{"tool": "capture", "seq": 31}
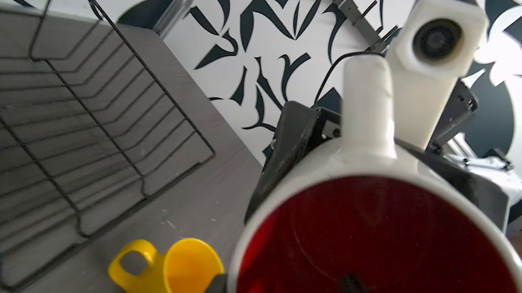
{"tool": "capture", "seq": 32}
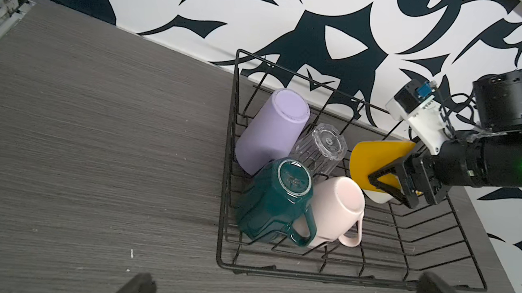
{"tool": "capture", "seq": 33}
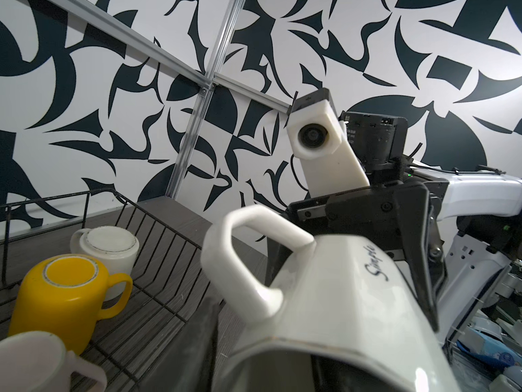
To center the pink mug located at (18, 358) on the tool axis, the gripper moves 0.185 m to the left and 0.104 m down.
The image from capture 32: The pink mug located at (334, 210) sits 0.283 m from the gripper's fingertips.
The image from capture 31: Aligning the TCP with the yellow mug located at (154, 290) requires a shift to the left.
